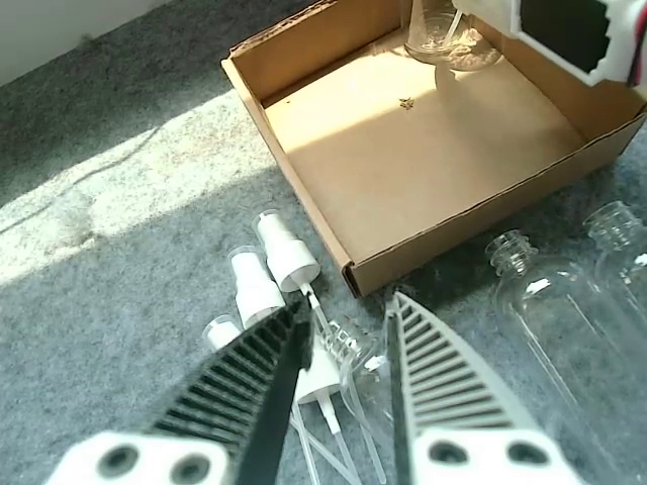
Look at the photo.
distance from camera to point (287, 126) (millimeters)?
About 280 mm
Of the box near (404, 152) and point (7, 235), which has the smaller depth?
The box near (404, 152)
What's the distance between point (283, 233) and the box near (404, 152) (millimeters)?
About 83 mm
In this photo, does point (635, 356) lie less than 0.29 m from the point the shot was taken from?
Yes
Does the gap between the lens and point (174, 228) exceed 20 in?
No
